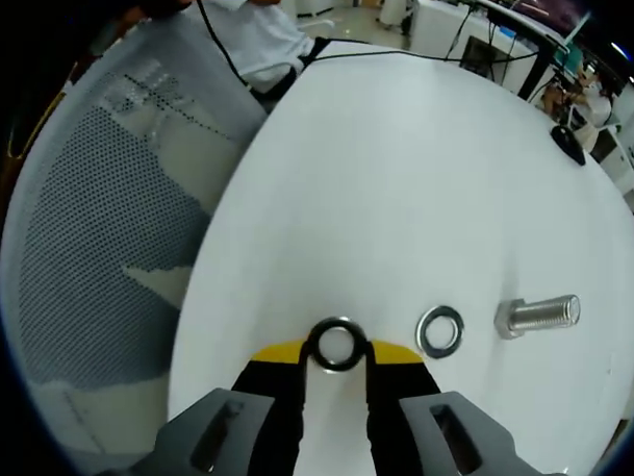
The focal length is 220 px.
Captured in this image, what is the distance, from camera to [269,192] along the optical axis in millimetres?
162

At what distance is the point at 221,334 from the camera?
12.8cm

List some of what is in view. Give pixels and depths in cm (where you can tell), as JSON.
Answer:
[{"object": "mesh chair", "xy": [95, 199]}, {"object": "loose washer", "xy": [439, 330], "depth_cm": 11.5}, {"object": "bolt", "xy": [538, 315]}]

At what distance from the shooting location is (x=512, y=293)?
0.115 metres

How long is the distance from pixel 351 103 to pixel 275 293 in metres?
0.192

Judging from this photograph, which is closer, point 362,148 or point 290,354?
point 290,354

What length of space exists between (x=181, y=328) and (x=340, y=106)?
0.241 metres

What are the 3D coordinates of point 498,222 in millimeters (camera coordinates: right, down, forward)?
(147, -14, 136)

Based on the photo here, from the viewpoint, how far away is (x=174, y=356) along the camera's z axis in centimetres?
12.3

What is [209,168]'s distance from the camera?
0.180 m

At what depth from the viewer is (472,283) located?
0.403 ft

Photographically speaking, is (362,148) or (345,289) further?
(362,148)

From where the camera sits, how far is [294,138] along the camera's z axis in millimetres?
181

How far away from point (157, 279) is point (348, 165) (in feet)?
0.584

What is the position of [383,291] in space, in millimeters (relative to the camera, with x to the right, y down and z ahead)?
(41, 33, 129)

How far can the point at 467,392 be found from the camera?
0.095m

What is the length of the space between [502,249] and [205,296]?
0.226 metres

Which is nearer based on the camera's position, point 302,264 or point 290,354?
point 290,354
